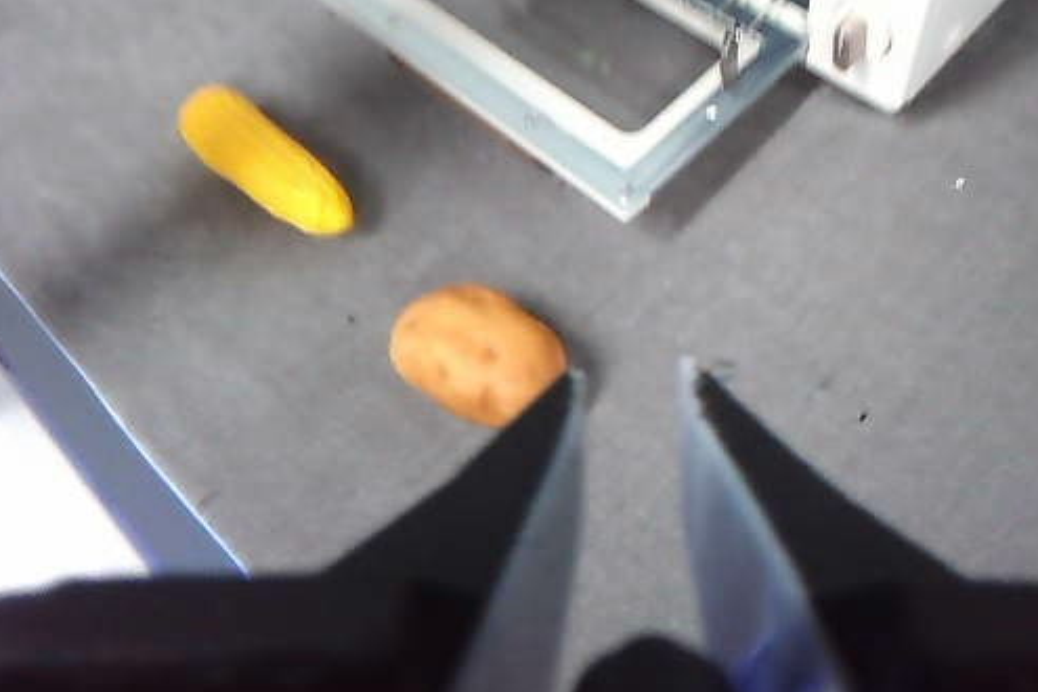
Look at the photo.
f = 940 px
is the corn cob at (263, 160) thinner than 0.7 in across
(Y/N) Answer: N.
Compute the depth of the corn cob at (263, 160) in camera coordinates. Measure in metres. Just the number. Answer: 0.534
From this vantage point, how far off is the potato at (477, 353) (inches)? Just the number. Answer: 17.6
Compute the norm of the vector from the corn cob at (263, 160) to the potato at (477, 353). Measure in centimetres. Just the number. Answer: 18.6
